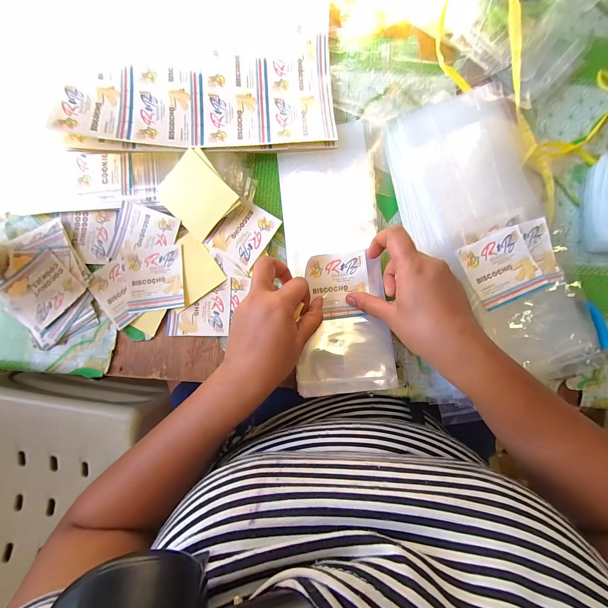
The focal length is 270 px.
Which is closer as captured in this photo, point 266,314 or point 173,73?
point 266,314

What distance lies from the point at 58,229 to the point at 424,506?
442mm

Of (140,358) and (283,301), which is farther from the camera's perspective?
(140,358)

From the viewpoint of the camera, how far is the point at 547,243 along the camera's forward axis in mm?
280

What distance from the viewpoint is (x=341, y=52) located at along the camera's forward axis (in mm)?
331

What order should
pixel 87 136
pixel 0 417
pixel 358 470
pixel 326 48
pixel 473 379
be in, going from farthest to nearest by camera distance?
pixel 0 417
pixel 326 48
pixel 87 136
pixel 473 379
pixel 358 470

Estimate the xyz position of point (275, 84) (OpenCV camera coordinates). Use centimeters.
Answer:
(-3.3, -25.6, 30.9)

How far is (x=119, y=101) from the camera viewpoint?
28.3 cm

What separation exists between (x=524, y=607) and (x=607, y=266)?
0.378m

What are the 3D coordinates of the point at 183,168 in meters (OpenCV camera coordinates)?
(-0.132, -0.148, 0.292)

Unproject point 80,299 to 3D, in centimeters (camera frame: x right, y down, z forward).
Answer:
(-26.0, -0.6, 30.8)

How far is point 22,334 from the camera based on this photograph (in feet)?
1.006

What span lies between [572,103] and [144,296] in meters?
0.569

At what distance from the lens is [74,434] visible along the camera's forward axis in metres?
0.404

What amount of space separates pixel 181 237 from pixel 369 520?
1.037ft

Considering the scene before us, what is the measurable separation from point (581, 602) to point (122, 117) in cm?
48.8

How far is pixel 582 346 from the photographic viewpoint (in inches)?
10.80

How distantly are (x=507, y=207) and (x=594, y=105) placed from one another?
0.662 ft

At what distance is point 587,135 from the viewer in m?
0.318

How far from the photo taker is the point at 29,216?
12.57 inches

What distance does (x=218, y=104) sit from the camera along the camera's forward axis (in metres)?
0.298

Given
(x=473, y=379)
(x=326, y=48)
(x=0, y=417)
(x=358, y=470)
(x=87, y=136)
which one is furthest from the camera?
(x=0, y=417)

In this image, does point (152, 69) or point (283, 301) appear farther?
point (152, 69)
